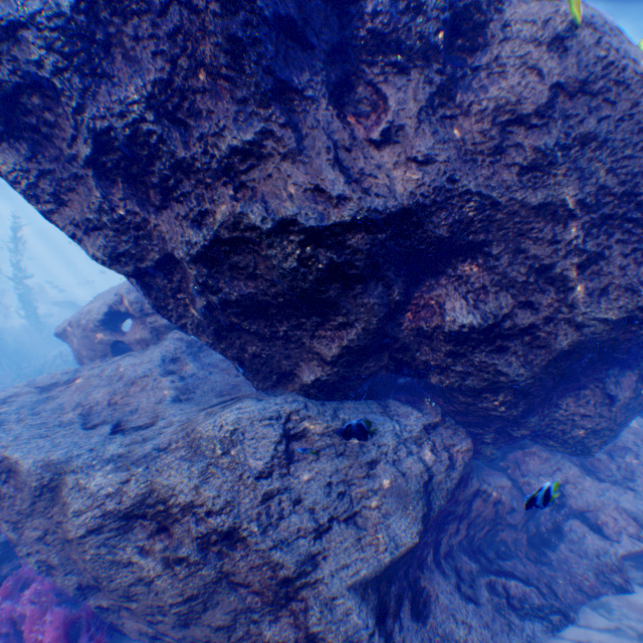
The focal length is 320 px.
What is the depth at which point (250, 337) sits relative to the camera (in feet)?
13.7

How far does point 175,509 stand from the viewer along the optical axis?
12.3 ft

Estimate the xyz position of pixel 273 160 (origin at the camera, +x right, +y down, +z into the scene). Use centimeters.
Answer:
(-46, -156, 311)

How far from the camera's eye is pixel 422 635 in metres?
4.11

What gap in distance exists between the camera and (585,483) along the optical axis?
6.26 m

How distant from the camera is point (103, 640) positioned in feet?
15.0

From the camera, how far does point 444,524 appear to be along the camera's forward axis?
5391 millimetres

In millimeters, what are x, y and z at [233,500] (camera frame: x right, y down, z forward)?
(-1028, 2097, 3760)

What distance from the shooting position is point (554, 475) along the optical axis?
6.32 meters

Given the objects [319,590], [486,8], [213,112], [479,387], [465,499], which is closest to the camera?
[213,112]

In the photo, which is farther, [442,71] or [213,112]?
[442,71]

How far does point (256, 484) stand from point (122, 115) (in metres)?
4.13

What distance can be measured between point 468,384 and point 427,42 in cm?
394

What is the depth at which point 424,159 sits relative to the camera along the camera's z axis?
3.37m

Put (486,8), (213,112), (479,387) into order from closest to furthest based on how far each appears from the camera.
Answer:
(213,112), (486,8), (479,387)

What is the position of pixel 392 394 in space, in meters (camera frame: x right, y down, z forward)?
(1.24, 1.28, 5.64)

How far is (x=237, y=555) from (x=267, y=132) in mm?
4570

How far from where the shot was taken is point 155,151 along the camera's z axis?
314 cm

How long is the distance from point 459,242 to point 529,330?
1.33 m

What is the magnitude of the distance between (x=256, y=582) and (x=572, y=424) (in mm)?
5179

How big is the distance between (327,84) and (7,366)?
74.7 feet

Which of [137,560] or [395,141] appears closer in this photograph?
[395,141]
